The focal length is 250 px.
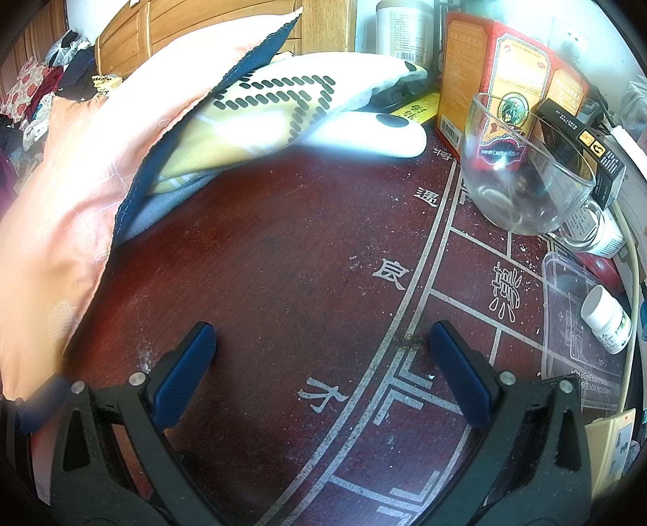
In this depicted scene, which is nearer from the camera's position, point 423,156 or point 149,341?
point 149,341

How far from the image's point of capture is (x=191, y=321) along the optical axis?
14.2cm

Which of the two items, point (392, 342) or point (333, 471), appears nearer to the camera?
point (333, 471)

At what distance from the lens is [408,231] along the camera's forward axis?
187mm

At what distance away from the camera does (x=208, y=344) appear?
0.12m

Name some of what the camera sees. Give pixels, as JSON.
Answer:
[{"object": "small white bottle", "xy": [607, 319]}, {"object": "orange box", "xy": [514, 68]}, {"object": "clear plastic lid", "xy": [574, 323]}, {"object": "peach cloth", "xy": [65, 211]}, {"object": "glass cup", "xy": [521, 178]}]

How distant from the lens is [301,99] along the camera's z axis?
19.0 cm

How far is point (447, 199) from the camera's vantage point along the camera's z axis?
0.693 feet

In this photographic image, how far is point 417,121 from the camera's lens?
0.913 ft

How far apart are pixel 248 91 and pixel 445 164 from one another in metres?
0.22

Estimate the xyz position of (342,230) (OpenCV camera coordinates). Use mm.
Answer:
(15, -23, 185)

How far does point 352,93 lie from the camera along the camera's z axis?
0.21m

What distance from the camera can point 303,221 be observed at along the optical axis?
0.19 meters

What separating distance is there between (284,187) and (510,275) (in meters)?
0.21

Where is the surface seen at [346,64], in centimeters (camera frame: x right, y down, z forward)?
(2.5, -20.7, 20.3)

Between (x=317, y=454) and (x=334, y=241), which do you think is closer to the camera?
(x=317, y=454)

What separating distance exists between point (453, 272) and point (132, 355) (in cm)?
23.5

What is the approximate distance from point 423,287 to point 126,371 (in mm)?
210
